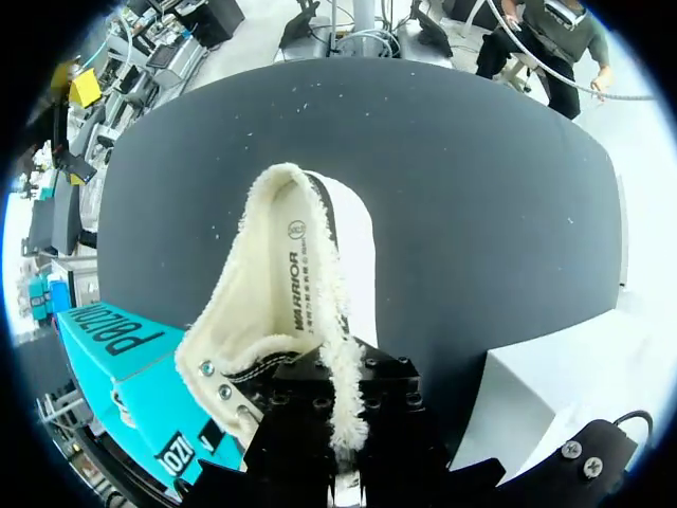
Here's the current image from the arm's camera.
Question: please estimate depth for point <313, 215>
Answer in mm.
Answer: 119 mm, roughly.

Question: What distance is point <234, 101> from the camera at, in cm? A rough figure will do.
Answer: 23 cm, roughly.

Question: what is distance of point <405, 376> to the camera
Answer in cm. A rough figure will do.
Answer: The camera is 8 cm from point <405, 376>.

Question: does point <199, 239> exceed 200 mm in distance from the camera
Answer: Yes

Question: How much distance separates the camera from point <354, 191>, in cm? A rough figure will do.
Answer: The depth is 22 cm.

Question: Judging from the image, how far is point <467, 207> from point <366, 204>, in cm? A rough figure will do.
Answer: Somewhere around 11 cm.

